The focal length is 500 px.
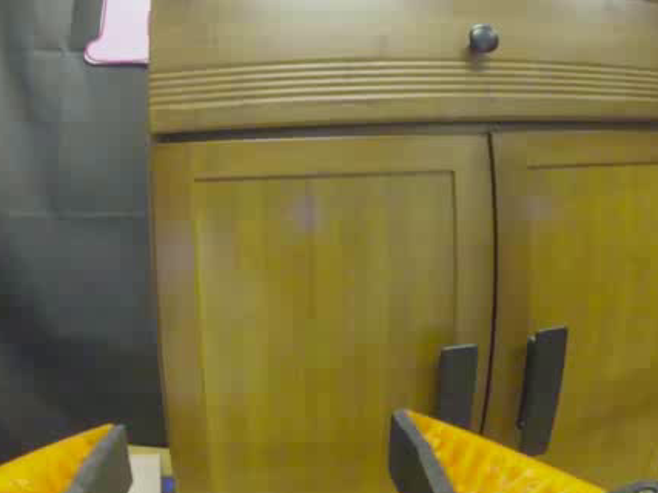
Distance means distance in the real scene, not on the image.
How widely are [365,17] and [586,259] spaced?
0.355 m

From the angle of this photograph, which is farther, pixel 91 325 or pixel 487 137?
pixel 91 325

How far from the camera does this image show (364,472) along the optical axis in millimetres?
466

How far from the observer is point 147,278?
926mm

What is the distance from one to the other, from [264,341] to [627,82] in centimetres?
49.7

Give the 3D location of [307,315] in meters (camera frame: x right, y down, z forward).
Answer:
(-0.018, 0.070, 0.439)

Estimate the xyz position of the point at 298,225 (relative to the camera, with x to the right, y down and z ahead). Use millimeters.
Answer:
(-27, -20, 430)

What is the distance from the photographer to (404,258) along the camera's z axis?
0.448 meters

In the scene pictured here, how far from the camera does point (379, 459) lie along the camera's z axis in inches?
18.35

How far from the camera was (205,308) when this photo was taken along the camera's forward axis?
1.389 ft

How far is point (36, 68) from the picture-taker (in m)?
0.868

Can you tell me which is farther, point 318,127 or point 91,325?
point 91,325

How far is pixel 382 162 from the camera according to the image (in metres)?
0.437

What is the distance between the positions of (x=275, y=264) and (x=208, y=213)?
77 millimetres

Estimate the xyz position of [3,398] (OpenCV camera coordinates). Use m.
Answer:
(-0.639, 0.379, 0.805)

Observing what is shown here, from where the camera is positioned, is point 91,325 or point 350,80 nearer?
point 350,80

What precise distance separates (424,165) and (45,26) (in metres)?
0.970

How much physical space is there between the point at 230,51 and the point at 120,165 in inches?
24.44

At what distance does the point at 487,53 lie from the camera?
0.440 m

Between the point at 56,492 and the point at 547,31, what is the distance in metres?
0.567

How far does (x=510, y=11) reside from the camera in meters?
0.440
